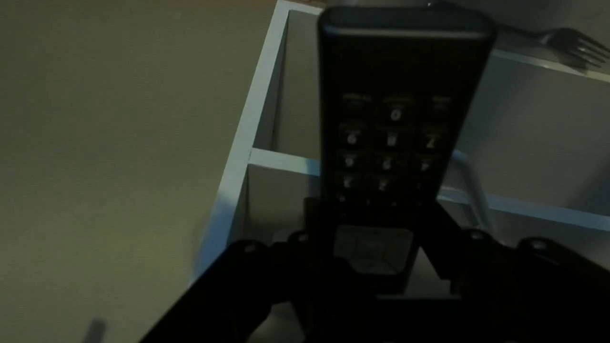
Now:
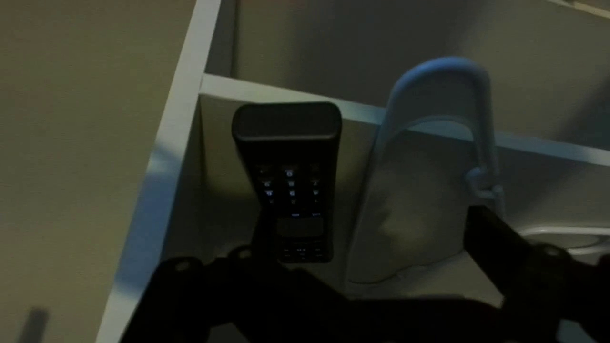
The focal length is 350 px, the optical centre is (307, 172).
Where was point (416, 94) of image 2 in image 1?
hidden
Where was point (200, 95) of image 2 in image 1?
[248, 165]
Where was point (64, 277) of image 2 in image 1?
[121, 293]
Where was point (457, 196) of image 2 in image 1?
hidden
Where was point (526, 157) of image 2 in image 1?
[522, 220]
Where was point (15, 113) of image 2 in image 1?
[94, 149]
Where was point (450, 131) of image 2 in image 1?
[449, 196]
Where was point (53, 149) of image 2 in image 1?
[121, 181]
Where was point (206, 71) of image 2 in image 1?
[253, 146]
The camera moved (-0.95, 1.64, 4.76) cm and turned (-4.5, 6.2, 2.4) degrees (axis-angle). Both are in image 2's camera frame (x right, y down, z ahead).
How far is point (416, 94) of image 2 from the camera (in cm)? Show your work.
Same point in image 1: hidden, so can't triangulate
Estimated depth ≈ 15.7 cm
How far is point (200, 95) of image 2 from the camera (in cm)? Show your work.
Same point in image 1: (248, 165)
Lens distortion: small
With the camera's turn undone = (248, 165) rotated by (4.5, -6.2, -2.4) degrees = (207, 140)
Shift in y = 140 - 95 = 45 px
Pixels from centre = 140 - 172 = -32 px
Depth = (focal length * move down - pixels from centre * move ahead) / shift = (350 * 1.64 - (-32) * 4.76) / 45 = (574 - (-152.32)) / 45 = 726.32 / 45 = 16.1 cm
